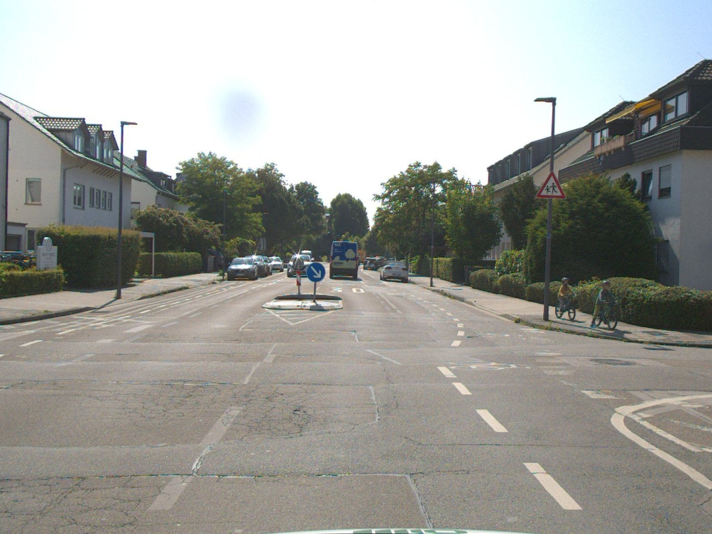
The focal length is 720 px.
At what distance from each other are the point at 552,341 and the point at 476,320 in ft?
14.4

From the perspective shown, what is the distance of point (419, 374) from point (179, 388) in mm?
3139

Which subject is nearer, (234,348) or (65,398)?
(65,398)

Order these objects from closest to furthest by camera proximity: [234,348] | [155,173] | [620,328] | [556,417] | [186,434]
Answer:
[186,434] → [556,417] → [234,348] → [620,328] → [155,173]

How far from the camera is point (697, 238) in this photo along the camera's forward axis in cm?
2686

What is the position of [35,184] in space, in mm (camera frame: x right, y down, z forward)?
(-18829, -4603, 42698)

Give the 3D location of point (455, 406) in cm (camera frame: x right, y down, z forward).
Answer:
(103, 138, 745)

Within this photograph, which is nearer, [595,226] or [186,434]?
[186,434]

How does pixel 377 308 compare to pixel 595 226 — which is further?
pixel 595 226

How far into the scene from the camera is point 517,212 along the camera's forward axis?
1555 inches

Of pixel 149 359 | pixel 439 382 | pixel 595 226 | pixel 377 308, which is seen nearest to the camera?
pixel 439 382

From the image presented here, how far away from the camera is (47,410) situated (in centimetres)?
712

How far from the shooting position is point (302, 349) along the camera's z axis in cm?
1186

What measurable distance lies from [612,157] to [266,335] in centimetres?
2367

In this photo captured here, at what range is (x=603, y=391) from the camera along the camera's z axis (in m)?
8.58

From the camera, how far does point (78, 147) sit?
149 feet

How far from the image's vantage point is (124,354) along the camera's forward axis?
1132 cm

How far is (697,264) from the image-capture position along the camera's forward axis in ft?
88.3

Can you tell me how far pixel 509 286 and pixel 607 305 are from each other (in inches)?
544

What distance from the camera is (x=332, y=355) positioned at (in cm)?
1123

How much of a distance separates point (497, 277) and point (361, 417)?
90.7 feet

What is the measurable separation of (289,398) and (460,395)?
1.90m

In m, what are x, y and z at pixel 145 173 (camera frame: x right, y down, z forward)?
(-19.29, -8.21, 66.35)
